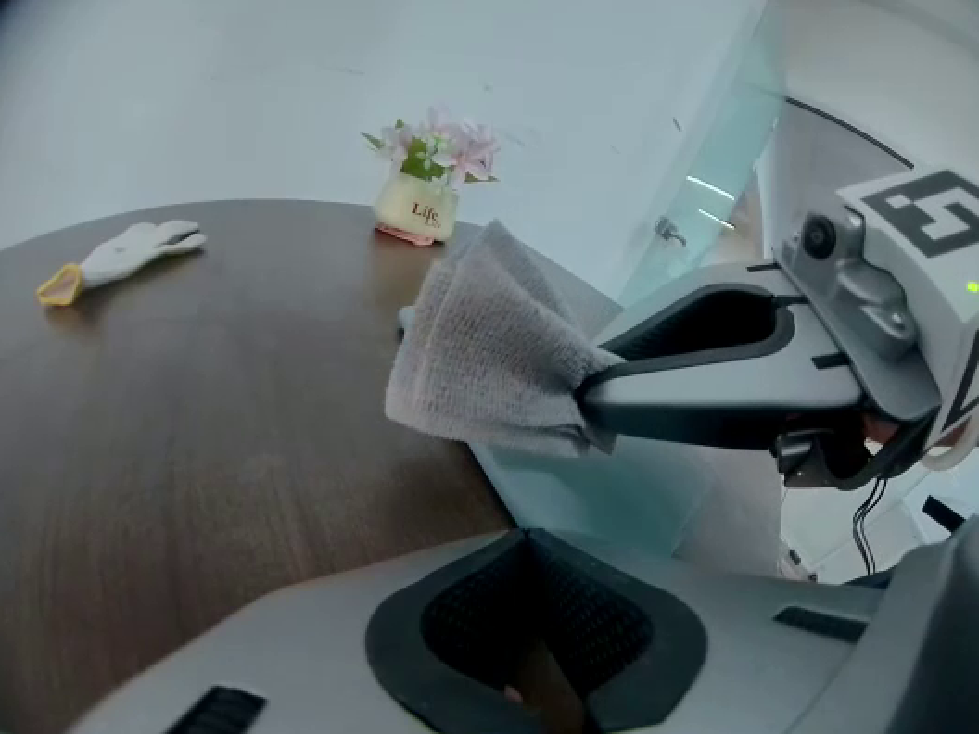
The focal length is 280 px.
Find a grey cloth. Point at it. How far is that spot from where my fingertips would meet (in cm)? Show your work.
Where the fingertips would meet: pixel (546, 524), depth ~ 11.0 cm
Grey cloth: pixel (492, 364), depth ~ 9.2 cm
Ahead = object depth - fingertip depth = 9.2 - 11.0 = -1.8 cm
Right of the fingertips ~ -2.0 cm
Down from the fingertips ~ -6.4 cm
Distance = sqrt(ahead**2 + right**2 + down**2) = sqrt((-1.8)**2 + (-2.0)**2 + (-6.4)**2) = 6.9 cm
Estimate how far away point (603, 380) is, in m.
0.110
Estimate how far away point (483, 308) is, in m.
0.084
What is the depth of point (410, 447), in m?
0.132
